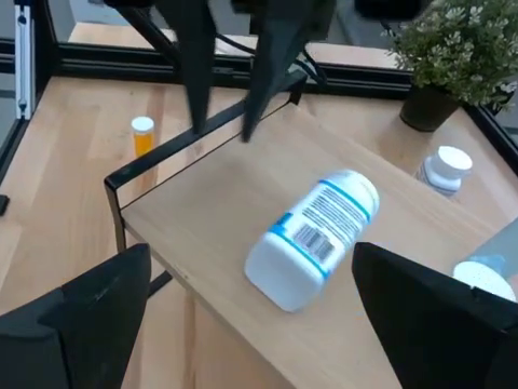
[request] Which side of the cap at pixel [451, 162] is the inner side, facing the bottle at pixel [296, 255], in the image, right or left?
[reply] left
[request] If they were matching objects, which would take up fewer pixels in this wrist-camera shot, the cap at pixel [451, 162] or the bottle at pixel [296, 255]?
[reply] the cap
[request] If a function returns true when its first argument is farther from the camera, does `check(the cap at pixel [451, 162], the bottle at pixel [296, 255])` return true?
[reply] yes
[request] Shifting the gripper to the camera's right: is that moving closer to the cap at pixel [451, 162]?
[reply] yes
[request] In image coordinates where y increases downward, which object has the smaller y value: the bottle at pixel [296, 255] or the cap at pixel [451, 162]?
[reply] the cap
